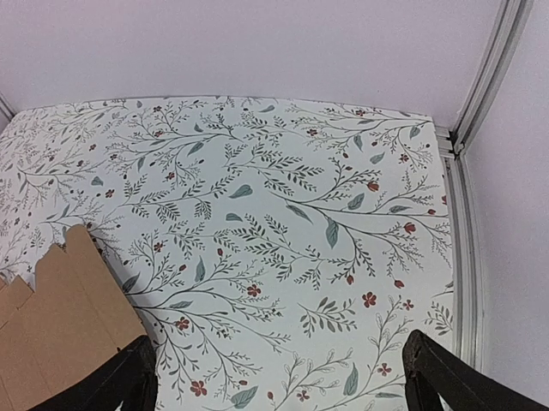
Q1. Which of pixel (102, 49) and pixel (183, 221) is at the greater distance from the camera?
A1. pixel (102, 49)

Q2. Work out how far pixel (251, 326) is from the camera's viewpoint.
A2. ~29.3 cm

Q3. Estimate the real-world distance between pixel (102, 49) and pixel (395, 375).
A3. ~69.1 cm

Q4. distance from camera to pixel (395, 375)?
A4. ~24.8 cm

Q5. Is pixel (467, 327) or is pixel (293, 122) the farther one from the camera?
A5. pixel (293, 122)

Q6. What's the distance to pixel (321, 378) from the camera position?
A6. ~25.7 cm

